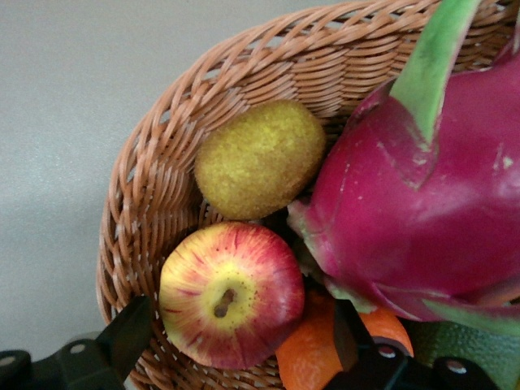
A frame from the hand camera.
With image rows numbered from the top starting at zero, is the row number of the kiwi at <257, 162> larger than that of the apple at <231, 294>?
No.
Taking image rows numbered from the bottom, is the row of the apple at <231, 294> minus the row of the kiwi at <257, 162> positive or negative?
Negative.
